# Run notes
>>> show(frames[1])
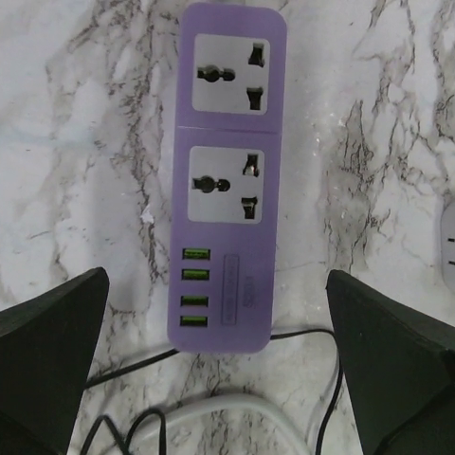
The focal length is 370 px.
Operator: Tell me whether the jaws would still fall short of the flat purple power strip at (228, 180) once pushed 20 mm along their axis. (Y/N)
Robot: Y
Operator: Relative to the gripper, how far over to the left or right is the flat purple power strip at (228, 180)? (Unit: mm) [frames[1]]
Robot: 5 mm to the right
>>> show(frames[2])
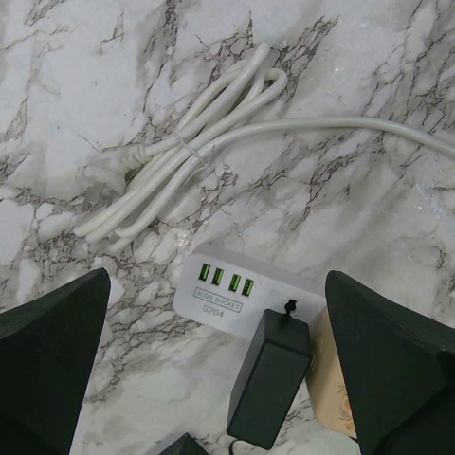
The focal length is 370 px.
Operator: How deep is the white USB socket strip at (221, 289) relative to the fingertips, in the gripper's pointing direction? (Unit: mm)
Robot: Approximately 53 mm
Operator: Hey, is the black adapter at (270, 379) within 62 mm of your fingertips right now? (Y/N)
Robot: N
